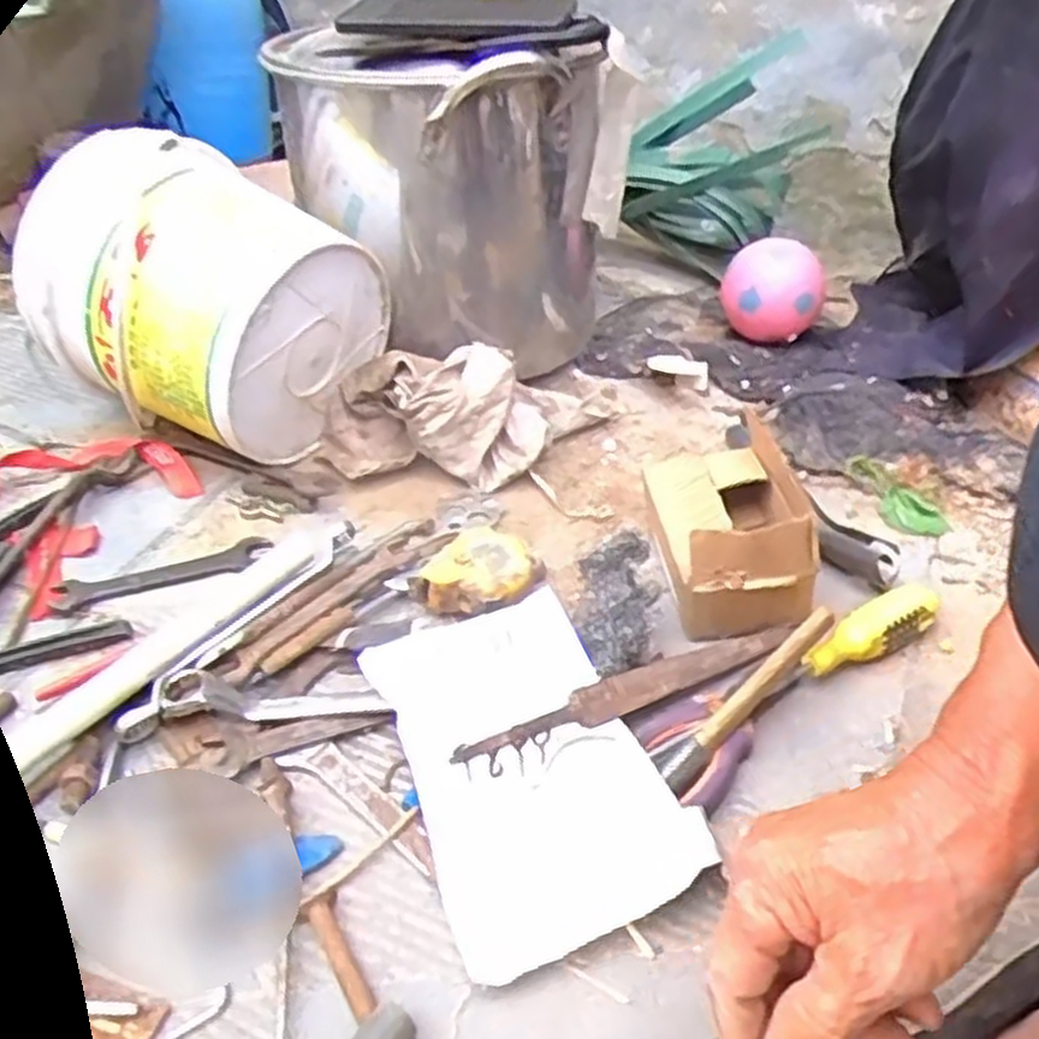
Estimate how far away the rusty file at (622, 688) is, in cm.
53.2
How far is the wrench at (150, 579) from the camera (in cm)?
61.6
